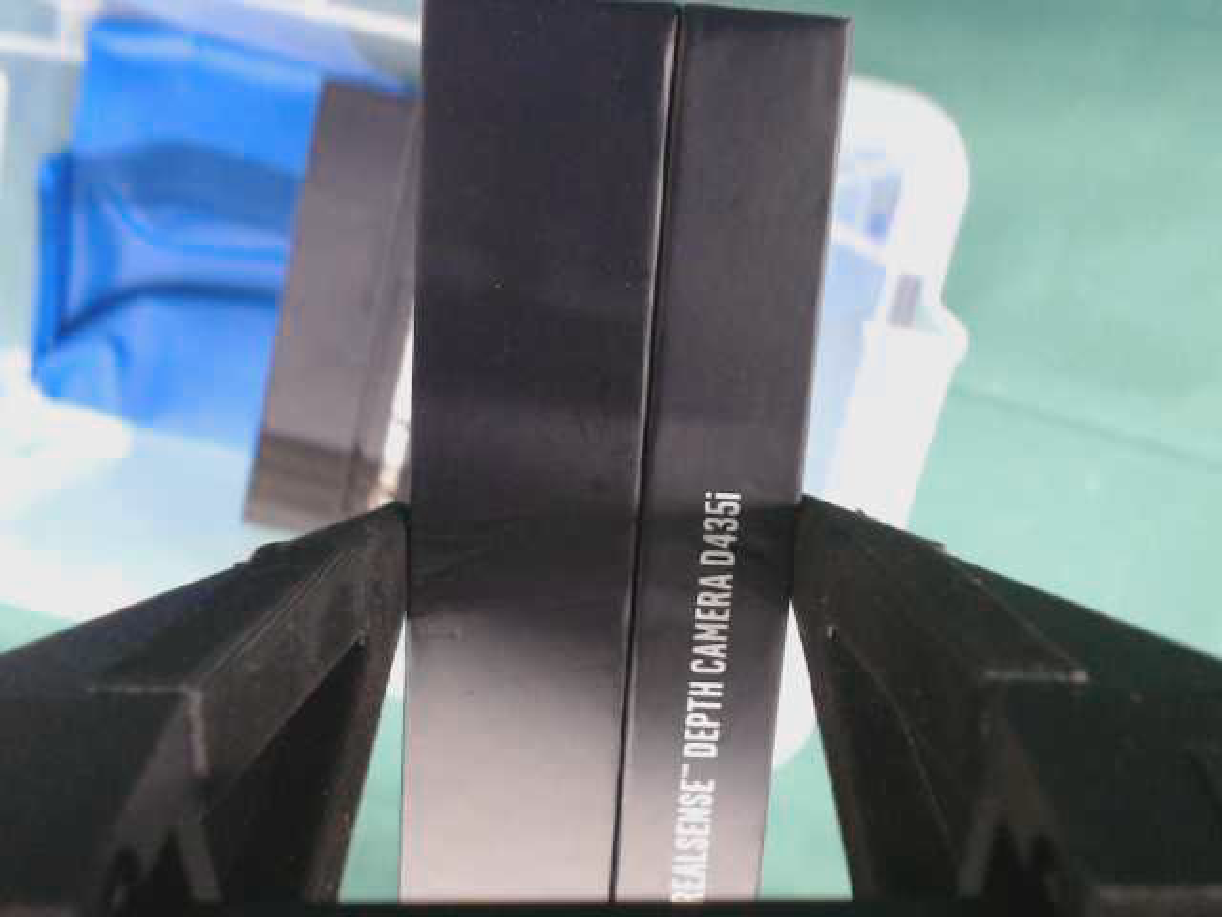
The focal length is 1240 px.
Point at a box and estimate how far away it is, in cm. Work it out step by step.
Location: (760, 75)
Opposite edges: (647, 451), (801, 465)
Span in the image = √((801 - 647)² + (465 - 451)²) = 155 px
True span ≈ 1.8 cm
Depth = focal length × true span / span in the image = 1240 × 1.8 / 155 = 14.4 cm
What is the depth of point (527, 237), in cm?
13.8
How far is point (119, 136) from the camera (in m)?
0.482
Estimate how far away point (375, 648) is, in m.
0.136
